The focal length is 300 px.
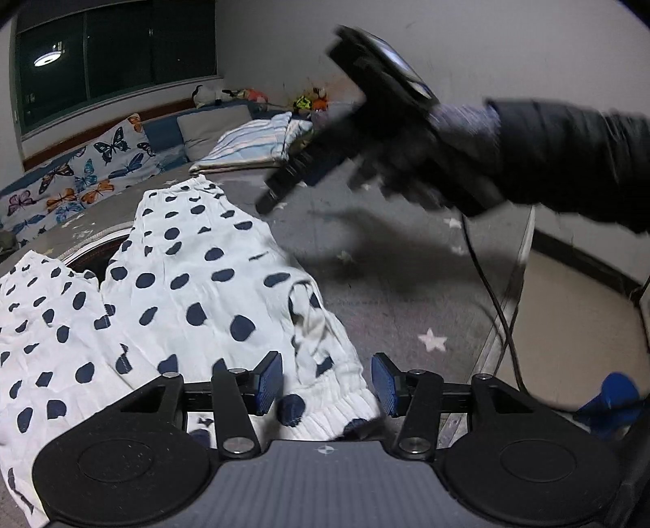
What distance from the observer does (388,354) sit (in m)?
0.203

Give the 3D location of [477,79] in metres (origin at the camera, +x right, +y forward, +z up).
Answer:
(0.864, 1.280, 1.184)

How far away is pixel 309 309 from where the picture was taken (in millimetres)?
204

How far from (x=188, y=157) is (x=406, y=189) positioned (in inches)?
83.13

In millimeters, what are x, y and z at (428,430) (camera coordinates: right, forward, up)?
(24, 64, -35)

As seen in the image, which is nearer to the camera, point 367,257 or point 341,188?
point 367,257

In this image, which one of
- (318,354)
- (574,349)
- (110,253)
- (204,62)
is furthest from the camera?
(204,62)

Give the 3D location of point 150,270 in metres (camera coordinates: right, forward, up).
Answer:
(-0.183, 0.275, 0.015)

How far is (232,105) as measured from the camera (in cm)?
198.3

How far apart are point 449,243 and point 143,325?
1.030ft

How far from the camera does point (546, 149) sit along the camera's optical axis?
0.548 feet

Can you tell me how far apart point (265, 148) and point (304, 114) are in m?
1.771

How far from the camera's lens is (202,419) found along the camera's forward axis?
0.486ft

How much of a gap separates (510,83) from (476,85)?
214mm

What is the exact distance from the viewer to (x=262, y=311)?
0.215 m

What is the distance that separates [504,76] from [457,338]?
1.774m

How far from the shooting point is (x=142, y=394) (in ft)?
0.244

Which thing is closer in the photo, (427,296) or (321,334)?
(321,334)

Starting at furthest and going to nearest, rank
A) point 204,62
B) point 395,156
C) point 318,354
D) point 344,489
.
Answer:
point 204,62, point 395,156, point 318,354, point 344,489

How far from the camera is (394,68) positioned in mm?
158

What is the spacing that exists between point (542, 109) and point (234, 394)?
10.68 inches

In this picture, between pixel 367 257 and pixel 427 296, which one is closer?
pixel 427 296

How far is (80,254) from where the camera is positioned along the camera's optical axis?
1.063ft
